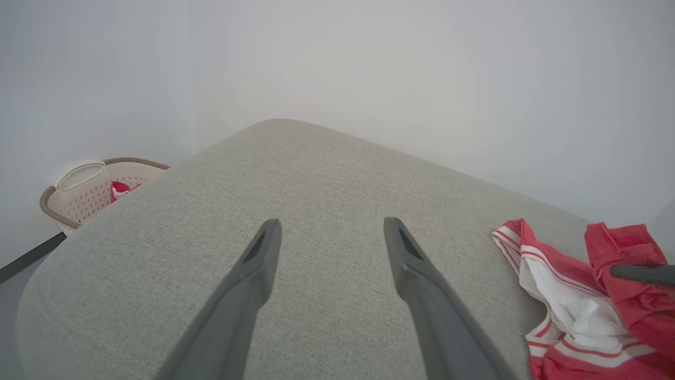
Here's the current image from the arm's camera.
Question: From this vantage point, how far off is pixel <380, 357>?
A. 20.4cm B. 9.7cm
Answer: A

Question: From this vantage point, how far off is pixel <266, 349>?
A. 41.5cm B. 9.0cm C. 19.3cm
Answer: C

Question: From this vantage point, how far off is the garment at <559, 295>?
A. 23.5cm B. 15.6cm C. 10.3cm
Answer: A

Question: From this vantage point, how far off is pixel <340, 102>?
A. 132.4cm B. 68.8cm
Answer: B

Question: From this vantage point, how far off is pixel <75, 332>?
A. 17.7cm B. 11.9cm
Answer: A

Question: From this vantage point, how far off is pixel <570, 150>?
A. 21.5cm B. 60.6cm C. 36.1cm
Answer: B

